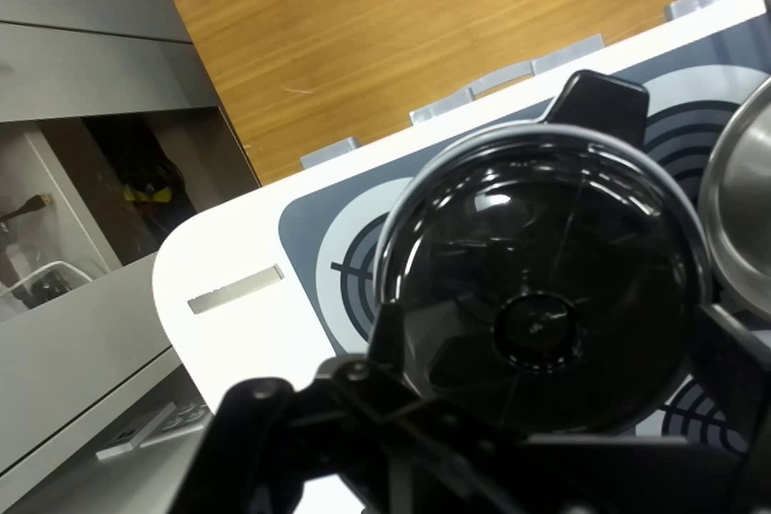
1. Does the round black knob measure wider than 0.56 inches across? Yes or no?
Yes.
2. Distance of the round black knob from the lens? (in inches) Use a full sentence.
The photo places the round black knob at a depth of 6.5 inches.
